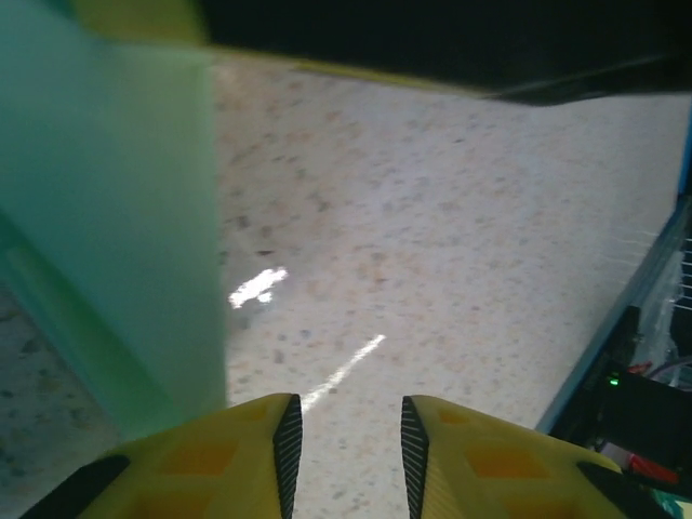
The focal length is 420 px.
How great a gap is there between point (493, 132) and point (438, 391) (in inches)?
4.34

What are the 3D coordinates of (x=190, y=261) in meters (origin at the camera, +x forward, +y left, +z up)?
(0.092, 0.034, 0.000)

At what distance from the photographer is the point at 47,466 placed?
0.081m

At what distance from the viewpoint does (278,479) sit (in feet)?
0.229

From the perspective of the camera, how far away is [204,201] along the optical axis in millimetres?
91

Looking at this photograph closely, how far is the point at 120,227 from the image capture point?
0.080 meters

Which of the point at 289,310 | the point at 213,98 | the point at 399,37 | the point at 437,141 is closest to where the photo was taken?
the point at 399,37

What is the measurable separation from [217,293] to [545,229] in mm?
186

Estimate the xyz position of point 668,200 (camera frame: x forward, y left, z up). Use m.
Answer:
(0.431, -0.334, 0.060)

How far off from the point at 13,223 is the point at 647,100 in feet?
1.225

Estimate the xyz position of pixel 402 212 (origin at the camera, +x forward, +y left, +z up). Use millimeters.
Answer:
(138, -19, 15)

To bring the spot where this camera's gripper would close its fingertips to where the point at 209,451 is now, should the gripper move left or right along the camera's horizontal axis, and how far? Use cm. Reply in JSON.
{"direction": "left", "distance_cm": 2.3}

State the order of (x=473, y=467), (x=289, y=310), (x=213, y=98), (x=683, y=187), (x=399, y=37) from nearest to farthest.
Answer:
(x=399, y=37)
(x=473, y=467)
(x=213, y=98)
(x=289, y=310)
(x=683, y=187)

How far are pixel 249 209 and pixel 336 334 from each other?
0.165ft

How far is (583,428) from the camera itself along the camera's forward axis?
34.8cm

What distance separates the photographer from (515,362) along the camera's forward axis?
0.236m

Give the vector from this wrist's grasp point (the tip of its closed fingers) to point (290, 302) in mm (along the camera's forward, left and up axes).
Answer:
(20, 16, 23)

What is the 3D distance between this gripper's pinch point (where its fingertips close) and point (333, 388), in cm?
4.2

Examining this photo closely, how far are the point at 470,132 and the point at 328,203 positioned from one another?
72 mm

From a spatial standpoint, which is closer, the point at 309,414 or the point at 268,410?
the point at 268,410

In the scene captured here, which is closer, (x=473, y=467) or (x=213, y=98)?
(x=473, y=467)

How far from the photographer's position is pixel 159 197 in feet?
0.276

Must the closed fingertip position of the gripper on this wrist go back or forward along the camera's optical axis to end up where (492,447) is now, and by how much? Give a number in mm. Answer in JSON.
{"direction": "back", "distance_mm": 25}

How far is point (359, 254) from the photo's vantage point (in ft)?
0.420

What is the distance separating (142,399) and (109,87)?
0.063m

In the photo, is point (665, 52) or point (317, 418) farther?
point (317, 418)

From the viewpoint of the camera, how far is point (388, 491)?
0.172 metres
